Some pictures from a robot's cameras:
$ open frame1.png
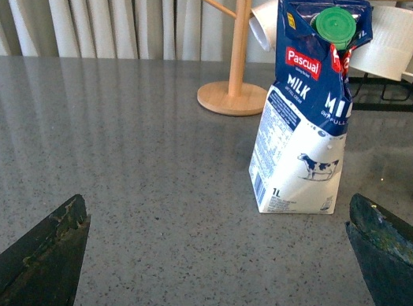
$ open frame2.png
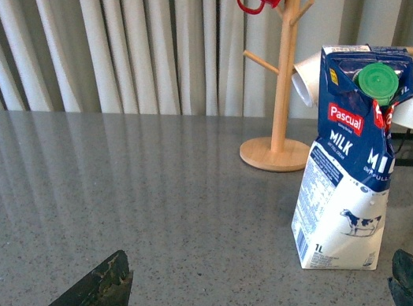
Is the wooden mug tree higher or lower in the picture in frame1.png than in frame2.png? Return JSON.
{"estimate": "higher"}

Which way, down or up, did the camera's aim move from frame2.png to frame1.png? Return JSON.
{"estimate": "down"}

